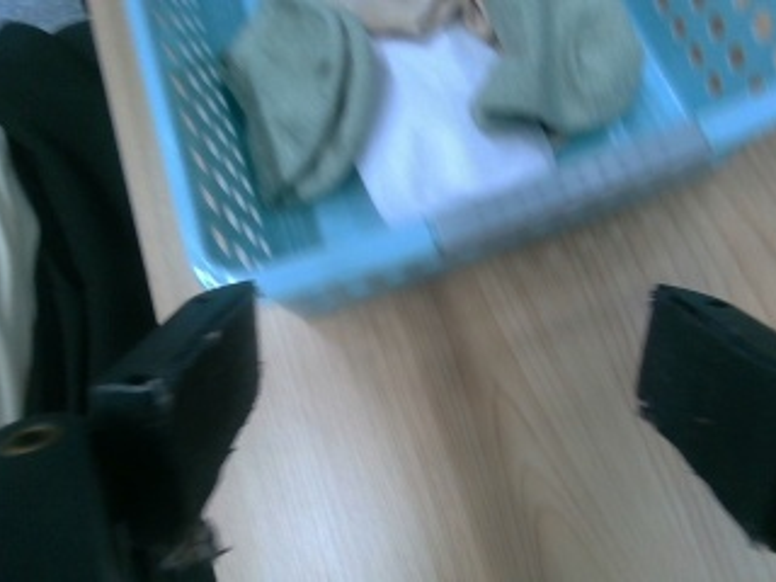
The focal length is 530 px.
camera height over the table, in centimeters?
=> about 21.6cm
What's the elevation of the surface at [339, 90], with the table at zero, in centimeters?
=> about 4.2cm
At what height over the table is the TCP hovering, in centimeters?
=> about 10.6cm
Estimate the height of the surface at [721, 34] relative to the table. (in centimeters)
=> about 3.8cm
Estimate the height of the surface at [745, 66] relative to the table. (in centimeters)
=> about 3.9cm
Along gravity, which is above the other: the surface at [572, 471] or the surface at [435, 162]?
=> the surface at [435, 162]
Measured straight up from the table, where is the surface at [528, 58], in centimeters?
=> about 4.4cm
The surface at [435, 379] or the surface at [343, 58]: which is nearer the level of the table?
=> the surface at [435, 379]
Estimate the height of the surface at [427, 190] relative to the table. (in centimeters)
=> about 2.5cm
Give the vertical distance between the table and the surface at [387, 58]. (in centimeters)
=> about 2.5cm
